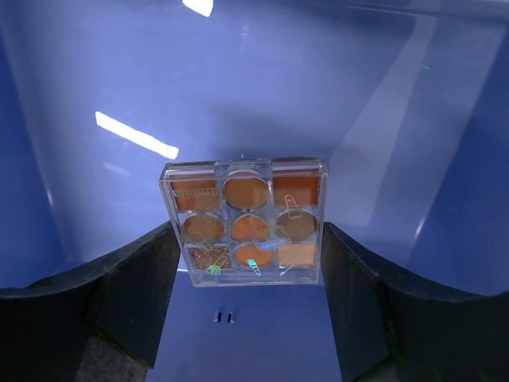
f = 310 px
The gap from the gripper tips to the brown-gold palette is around two centimetres.
